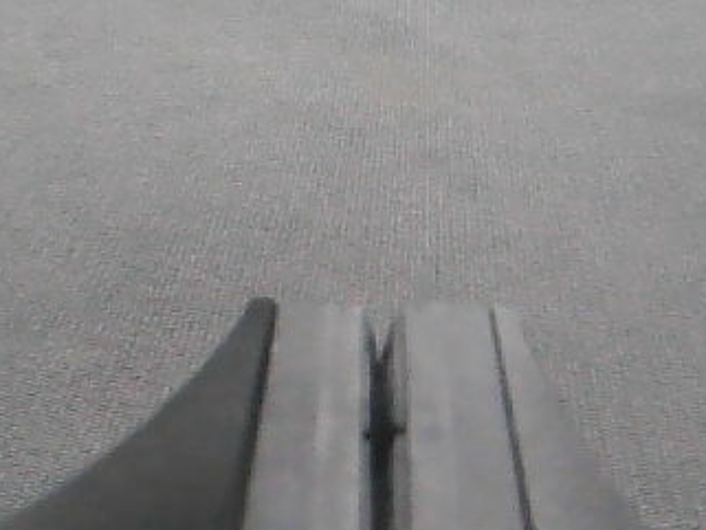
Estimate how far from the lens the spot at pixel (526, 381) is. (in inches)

It's 4.1 in away.

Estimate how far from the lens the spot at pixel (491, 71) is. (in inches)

It's 19.8 in away.

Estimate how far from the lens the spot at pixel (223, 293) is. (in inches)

It's 13.5 in away.

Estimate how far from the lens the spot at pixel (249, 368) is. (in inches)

It's 4.0 in away.

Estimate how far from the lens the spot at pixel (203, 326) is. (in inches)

It's 12.9 in away.

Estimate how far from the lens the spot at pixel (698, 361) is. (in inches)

It's 13.1 in away.

